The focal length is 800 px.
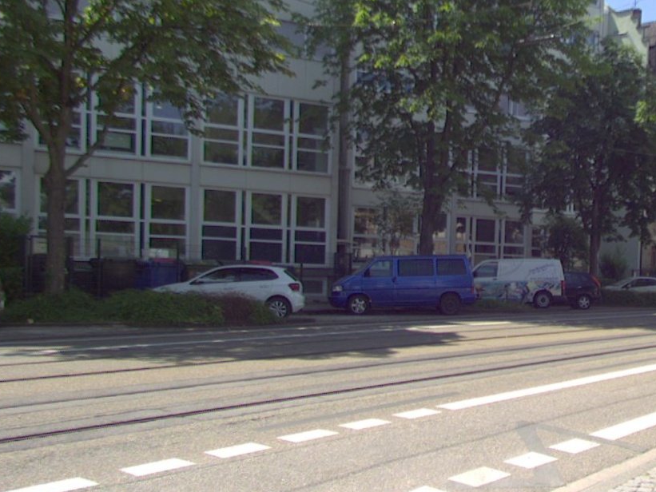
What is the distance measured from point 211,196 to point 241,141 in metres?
2.45

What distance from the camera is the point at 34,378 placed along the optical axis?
10.5m

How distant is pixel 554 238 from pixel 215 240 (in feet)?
68.2

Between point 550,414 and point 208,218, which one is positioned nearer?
point 550,414

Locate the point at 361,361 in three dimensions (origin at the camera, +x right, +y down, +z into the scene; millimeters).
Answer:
(560, 1817, 12974)

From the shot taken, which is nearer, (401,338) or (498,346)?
(498,346)

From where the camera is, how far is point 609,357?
14.4 meters

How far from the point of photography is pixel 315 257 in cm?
3371

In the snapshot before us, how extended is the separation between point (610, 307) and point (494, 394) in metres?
29.6

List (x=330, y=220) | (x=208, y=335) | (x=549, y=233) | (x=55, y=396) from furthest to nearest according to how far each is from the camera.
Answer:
(x=549, y=233)
(x=330, y=220)
(x=208, y=335)
(x=55, y=396)

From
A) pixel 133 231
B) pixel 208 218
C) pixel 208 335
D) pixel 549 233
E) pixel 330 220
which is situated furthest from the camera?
pixel 549 233

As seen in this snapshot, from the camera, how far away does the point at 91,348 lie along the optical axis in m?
15.4

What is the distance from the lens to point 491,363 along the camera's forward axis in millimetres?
12941

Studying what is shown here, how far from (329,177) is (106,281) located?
38.5ft

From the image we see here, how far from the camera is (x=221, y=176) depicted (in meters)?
32.6

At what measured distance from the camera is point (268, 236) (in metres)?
33.2

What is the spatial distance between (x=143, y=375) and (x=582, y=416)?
5.86 metres

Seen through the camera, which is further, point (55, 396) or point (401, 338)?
point (401, 338)

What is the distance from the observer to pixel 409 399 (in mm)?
8991

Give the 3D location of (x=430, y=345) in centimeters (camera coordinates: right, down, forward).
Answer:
(208, 198, 1618)

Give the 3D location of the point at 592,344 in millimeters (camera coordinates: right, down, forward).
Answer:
(5972, 2167, 17291)

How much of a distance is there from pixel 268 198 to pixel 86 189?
651cm

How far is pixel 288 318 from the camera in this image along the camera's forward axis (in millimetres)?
21085
